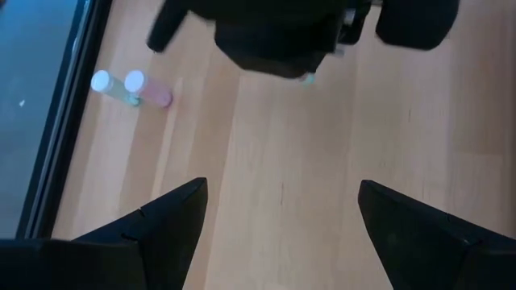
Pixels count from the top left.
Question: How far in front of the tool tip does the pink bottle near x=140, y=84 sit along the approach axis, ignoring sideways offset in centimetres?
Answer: 20.5 cm along the approach axis.

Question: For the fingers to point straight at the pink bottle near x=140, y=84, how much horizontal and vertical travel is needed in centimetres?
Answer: That's 14.7 cm to the left and 2.2 cm up.

